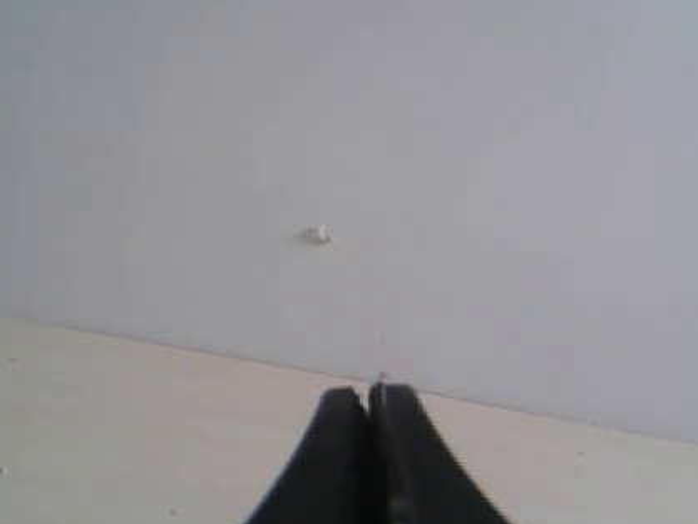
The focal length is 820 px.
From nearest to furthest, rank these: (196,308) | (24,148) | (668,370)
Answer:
(24,148) < (196,308) < (668,370)

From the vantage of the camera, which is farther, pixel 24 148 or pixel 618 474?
pixel 618 474

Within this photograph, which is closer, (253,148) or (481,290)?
(253,148)

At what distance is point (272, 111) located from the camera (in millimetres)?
667

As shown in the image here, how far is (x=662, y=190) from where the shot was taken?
752mm

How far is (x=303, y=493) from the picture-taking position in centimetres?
8.8

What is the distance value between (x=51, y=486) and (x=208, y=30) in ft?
1.14

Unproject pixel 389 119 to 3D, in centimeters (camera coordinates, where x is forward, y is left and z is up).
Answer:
(68.6, -3.4, 11.9)

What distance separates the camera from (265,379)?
0.72 meters

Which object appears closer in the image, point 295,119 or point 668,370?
point 295,119

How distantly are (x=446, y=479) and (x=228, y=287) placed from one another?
63.8 cm

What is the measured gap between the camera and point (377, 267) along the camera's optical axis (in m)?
0.73

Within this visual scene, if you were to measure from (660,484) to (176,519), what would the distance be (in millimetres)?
457

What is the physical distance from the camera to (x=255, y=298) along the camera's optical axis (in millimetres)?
725

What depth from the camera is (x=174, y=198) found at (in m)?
0.68

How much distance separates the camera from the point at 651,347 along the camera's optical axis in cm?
81.4

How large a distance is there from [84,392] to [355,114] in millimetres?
302

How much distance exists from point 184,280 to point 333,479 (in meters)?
0.63

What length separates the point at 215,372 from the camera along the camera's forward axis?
702 mm

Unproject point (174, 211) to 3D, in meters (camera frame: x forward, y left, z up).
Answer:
(0.685, 0.145, 0.042)

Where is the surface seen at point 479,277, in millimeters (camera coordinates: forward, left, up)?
(754, -120, -14)

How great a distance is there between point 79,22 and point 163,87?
0.08 m

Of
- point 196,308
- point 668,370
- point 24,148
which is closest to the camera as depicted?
point 24,148
